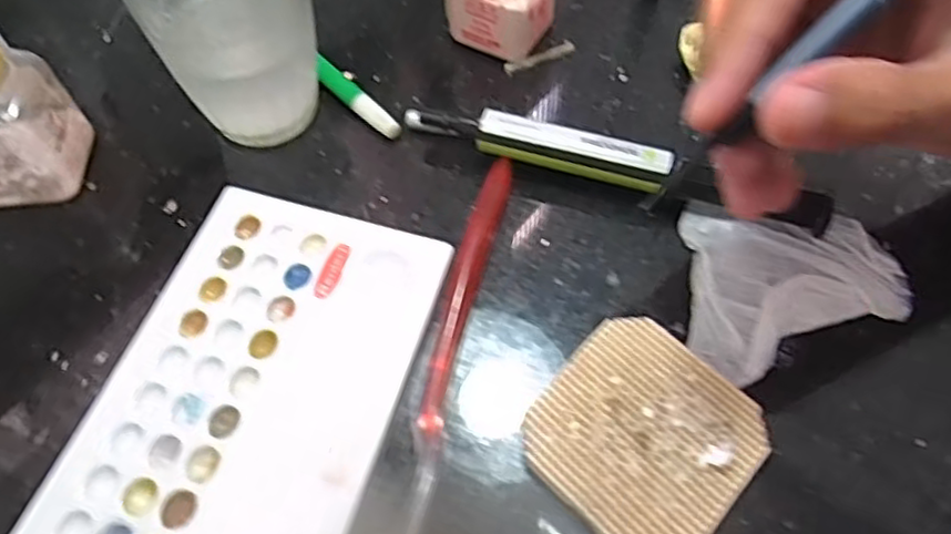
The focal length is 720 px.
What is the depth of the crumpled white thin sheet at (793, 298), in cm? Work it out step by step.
Opposite edges: (691, 296), (912, 296)
True size ≈ 8.4 cm
Size in pixels = 912 − 691 = 221 px
Depth = focal length × true size / size in pixels = 720 × 8.4 / 221 = 27.4 cm
